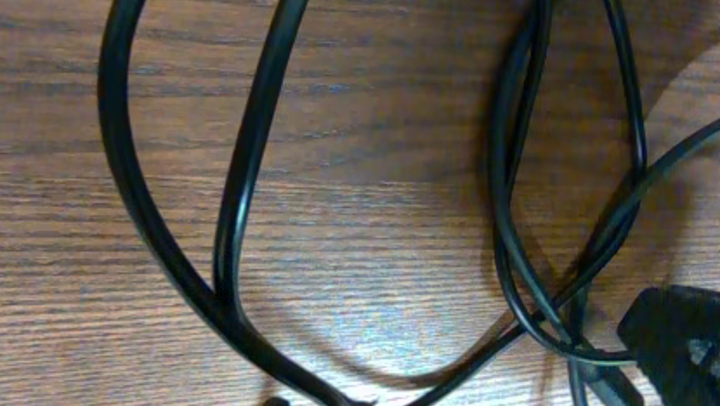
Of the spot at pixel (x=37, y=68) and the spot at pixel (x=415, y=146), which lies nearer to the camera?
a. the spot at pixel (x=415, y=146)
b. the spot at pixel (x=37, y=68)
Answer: b
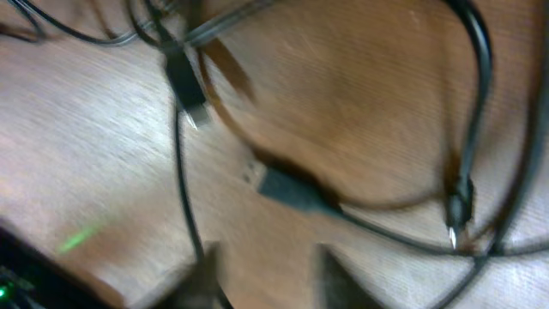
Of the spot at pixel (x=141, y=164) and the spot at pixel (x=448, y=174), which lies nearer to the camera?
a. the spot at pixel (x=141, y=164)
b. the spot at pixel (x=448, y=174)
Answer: b
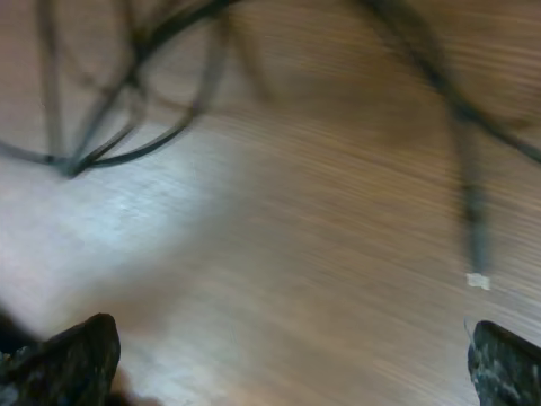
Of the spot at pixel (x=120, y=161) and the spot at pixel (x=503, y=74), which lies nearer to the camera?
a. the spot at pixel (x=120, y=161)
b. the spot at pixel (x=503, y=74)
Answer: b
